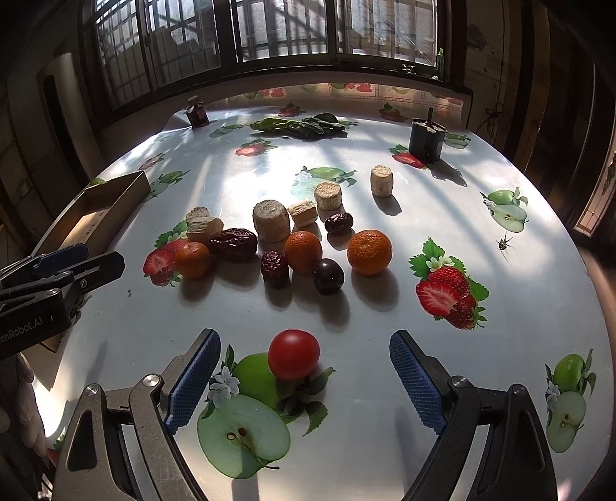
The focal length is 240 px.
3D dist the spot at pixel (x=265, y=391) to the spot at pixel (x=186, y=265): 116mm
point-to-point distance the spot at pixel (x=112, y=244)–the spot at pixel (x=333, y=414): 317mm
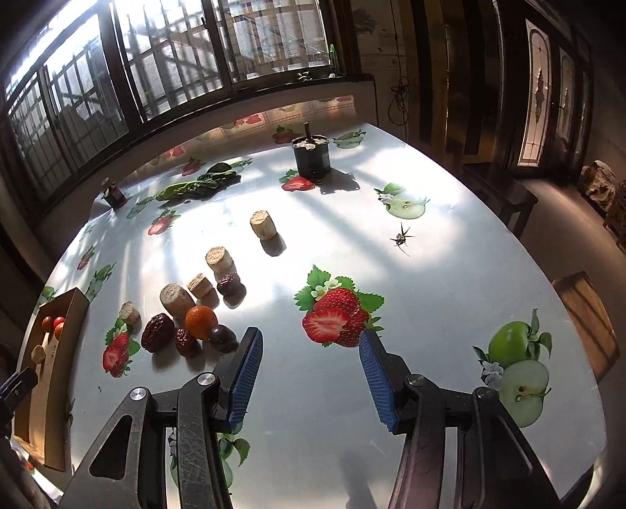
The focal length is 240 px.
3D dist the spot at pixel (x=235, y=307) to the spot at pixel (x=405, y=411): 194mm
point-to-point distance the spot at pixel (x=286, y=336)–the spot at pixel (x=172, y=290): 129mm
